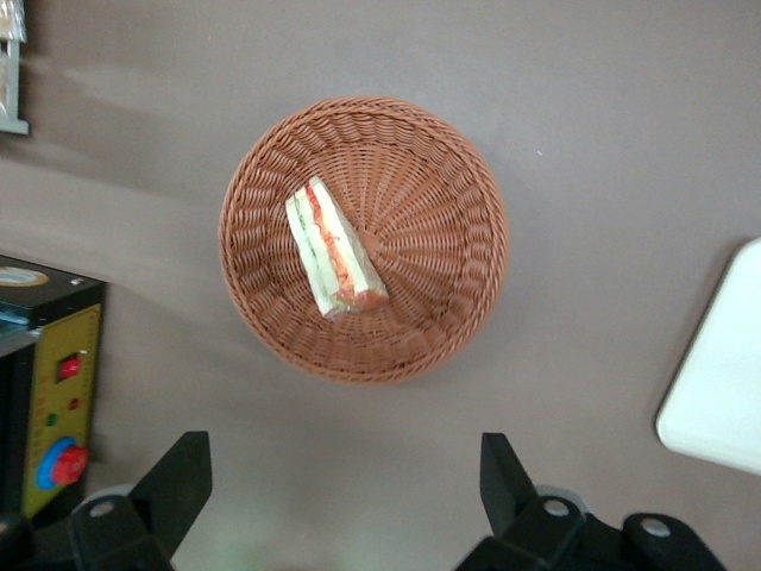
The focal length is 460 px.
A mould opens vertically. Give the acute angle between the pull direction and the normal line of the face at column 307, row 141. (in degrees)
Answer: approx. 59°
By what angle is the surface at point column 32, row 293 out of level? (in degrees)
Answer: approx. 89°
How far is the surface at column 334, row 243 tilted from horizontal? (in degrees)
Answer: approx. 41°
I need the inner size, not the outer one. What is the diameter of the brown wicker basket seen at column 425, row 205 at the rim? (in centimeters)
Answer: approx. 27.6 cm
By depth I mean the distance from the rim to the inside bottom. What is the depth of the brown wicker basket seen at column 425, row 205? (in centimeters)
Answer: approx. 3.9 cm
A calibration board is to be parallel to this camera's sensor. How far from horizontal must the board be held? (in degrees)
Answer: approx. 13°
